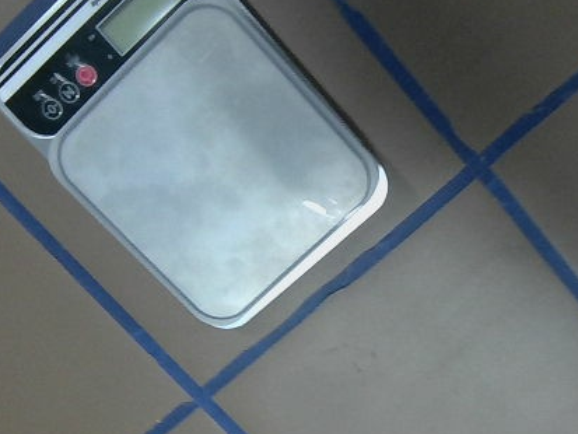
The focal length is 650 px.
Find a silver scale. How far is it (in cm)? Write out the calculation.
Position in the image: (161, 100)
Edge pixels: (90, 210), (280, 47)
Size in the image = sqrt((280 - 90)**2 + (210 - 47)**2) = 250 px
Real size ~ 14.4 cm
Depth = focal length * real size / size in the image = 650 * 14.4 / 250 = 37.4 cm
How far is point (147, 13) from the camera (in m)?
0.36
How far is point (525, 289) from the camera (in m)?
0.42
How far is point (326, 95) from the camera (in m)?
0.40
